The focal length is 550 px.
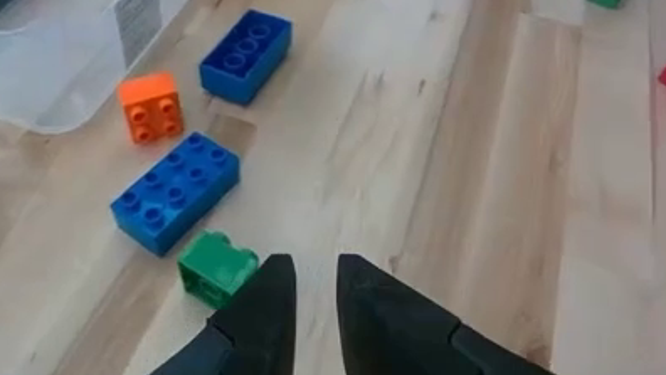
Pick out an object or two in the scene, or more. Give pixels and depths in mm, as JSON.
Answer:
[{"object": "green block", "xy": [217, 266], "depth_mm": 235}]

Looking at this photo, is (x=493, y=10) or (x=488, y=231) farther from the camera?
(x=493, y=10)

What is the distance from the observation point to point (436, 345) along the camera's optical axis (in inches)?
2.74

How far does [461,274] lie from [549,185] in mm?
83

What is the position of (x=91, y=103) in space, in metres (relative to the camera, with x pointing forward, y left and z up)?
(0.320, 0.149, 0.052)

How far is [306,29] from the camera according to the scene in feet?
1.279

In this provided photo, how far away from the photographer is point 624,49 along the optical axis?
1.323ft

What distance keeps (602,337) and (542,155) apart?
4.33 inches

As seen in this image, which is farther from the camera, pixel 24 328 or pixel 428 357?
pixel 24 328

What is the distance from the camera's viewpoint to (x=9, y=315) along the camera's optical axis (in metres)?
0.241

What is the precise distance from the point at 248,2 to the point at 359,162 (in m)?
0.170

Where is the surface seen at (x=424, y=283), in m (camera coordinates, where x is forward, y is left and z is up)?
(0.276, -0.044, -0.047)

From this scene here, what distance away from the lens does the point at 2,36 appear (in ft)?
0.793

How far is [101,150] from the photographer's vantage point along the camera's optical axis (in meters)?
0.306

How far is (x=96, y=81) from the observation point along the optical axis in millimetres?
318

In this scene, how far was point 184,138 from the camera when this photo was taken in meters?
0.318

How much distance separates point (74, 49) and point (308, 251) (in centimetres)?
16.9

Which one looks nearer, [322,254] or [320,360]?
[320,360]
